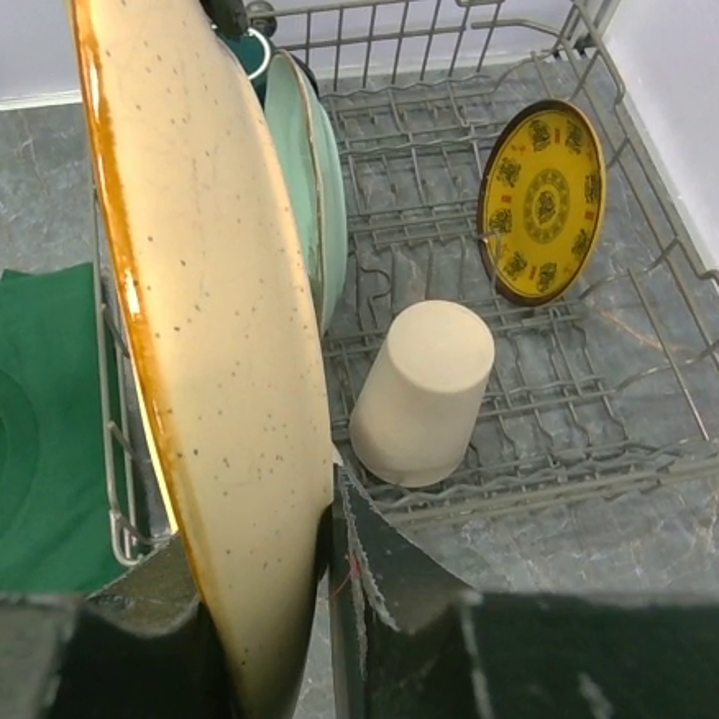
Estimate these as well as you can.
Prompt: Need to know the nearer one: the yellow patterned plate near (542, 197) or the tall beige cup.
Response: tall beige cup

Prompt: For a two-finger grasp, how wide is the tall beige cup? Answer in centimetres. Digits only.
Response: 6.9

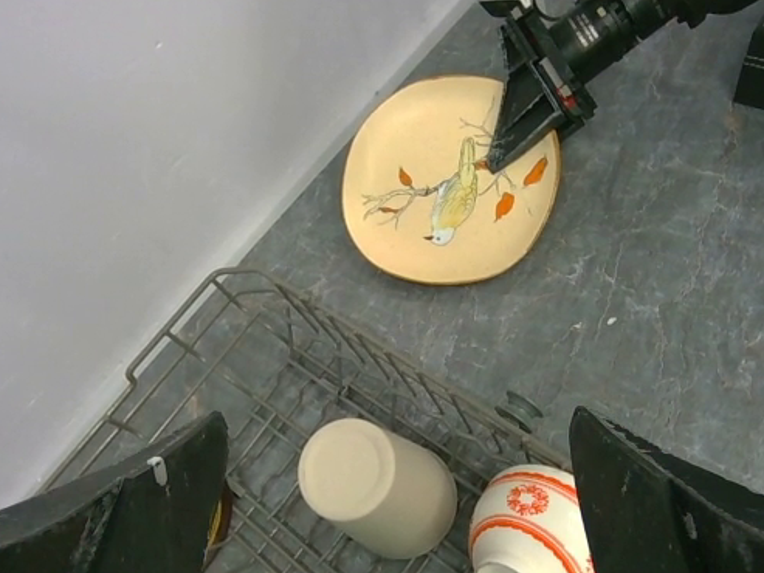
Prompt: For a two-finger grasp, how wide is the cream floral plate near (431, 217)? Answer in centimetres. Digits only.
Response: 20.0

